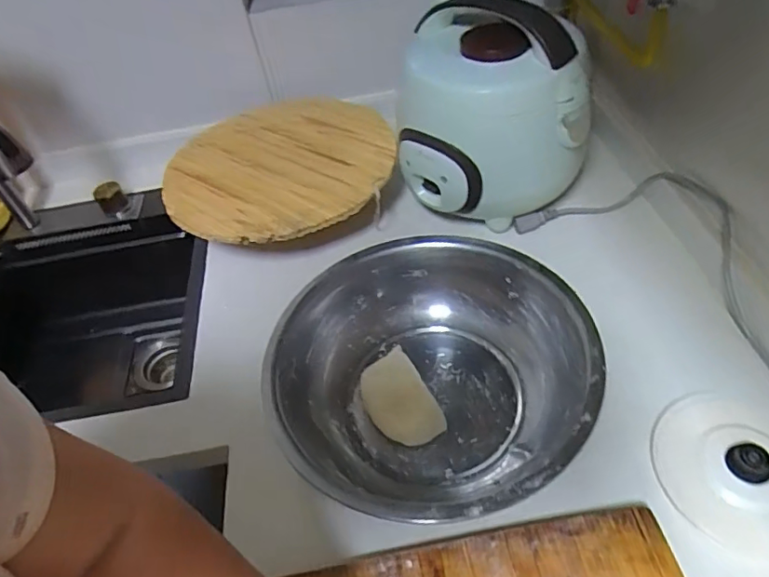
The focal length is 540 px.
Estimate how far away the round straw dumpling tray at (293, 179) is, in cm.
79.5
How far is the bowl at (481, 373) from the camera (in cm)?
55.8
